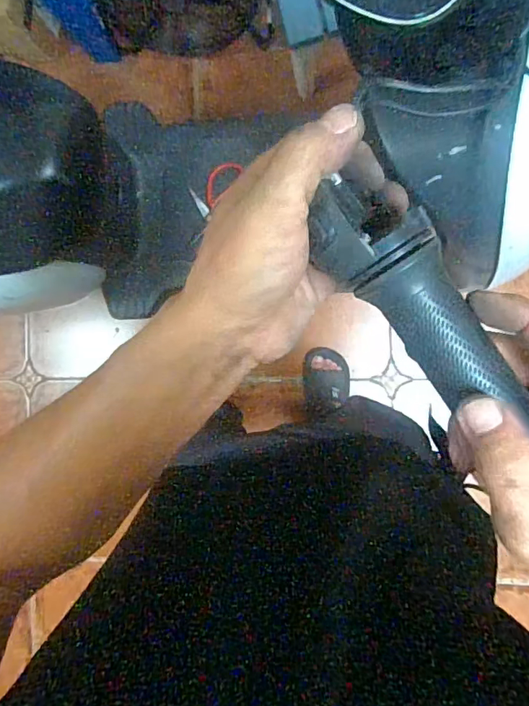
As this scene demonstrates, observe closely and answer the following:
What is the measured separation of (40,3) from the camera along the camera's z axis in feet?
3.706

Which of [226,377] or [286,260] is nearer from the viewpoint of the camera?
[286,260]

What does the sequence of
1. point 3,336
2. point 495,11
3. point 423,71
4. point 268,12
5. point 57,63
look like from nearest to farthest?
point 495,11, point 423,71, point 268,12, point 57,63, point 3,336

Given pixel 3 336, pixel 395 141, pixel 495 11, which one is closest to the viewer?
pixel 495 11

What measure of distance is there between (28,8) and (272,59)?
600 mm

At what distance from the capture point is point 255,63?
119.2cm

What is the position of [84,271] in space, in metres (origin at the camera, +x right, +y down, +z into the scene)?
(-0.310, -0.142, 0.841)

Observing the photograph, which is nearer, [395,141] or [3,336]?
[395,141]

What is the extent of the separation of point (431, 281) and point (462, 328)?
0.025 metres

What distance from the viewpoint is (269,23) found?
1111mm

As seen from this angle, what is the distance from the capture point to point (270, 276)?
0.206 metres

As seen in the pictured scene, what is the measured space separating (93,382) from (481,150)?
34.6 cm

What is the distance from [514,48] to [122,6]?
112.2 centimetres

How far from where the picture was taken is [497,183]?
401mm

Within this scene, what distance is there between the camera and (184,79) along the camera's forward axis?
50.24 inches

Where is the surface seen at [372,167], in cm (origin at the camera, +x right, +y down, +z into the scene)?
(5.0, -8.7, 23.0)

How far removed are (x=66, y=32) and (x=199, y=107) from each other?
393 millimetres

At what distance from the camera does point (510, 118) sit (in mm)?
372

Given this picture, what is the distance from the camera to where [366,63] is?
398mm

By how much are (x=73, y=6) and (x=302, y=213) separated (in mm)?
1334

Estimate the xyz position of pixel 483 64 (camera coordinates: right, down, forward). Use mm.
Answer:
(162, -215, 361)

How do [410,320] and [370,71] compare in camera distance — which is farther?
[370,71]

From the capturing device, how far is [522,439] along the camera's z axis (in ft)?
0.678
